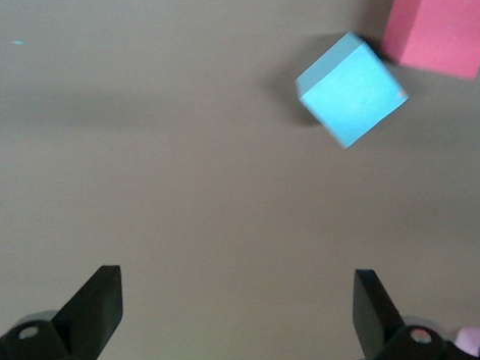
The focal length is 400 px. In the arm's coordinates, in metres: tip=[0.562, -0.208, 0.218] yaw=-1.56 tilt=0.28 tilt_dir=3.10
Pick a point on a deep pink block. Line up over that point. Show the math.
Deep pink block: at (441, 24)
Where the gripper would land: (254, 117)
Error right in the image ~ 0.138 m
Error up in the image ~ 0.089 m
Image right, in the arm's axes = (cos(yaw), sin(yaw)) = (cos(-1.56), sin(-1.56)) = (0.011, -1.000)
Image up, in the arm's axes = (-sin(yaw), cos(yaw)) = (1.000, 0.011)
Move = error right * image right + error up * image up = 0.138 * (0.011, -1.000) + 0.089 * (1.000, 0.011) = (0.091, -0.137) m
Target = tip + move = (0.562, -0.208) + (0.091, -0.137) = (0.653, -0.345) m
Distance to move = sqrt(0.091**2 + (-0.137)**2) = 0.164 m
Lined up before the move (within 0.02 m)? 0.164 >= 0.02, so no
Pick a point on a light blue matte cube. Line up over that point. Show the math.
Light blue matte cube: at (349, 91)
Where the gripper would land: (254, 117)
Error right in the image ~ 0.075 m
Error up in the image ~ 0.039 m
Image right, in the arm's axes = (cos(yaw), sin(yaw)) = (cos(-1.56), sin(-1.56)) = (0.011, -1.000)
Image up, in the arm's axes = (-sin(yaw), cos(yaw)) = (1.000, 0.011)
Move = error right * image right + error up * image up = 0.075 * (0.011, -1.000) + 0.039 * (1.000, 0.011) = (0.040, -0.075) m
Target = tip + move = (0.562, -0.208) + (0.040, -0.075) = (0.602, -0.283) m
Distance to move = sqrt(0.040**2 + (-0.075)**2) = 0.085 m
Lined up before the move (within 0.02 m)? 0.085 >= 0.02, so no
